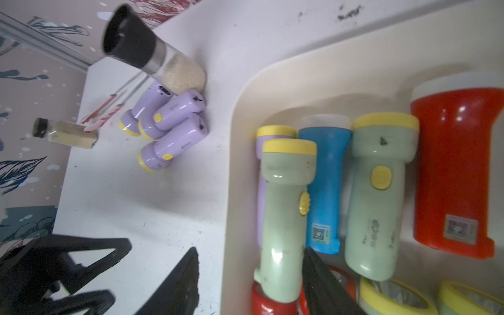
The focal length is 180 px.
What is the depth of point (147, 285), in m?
0.298
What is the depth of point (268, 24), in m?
0.267
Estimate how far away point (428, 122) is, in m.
0.132
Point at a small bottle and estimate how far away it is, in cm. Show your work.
Pixel: (63, 132)
Endpoints: (63, 144), (67, 122)
Size in pixels = √((67 - 63)² + (144 - 122)²) = 22 px
Physical size ≈ 5.1 cm
Distance = focal length × physical size / size in pixels = 180 × 5.1 / 22 = 41.7 cm
